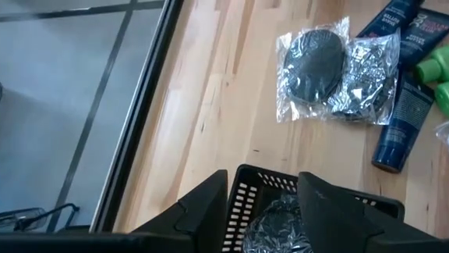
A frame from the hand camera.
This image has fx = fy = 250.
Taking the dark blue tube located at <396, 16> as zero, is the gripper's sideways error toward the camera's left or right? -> left
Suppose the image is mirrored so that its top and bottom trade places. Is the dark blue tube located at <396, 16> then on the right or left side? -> right
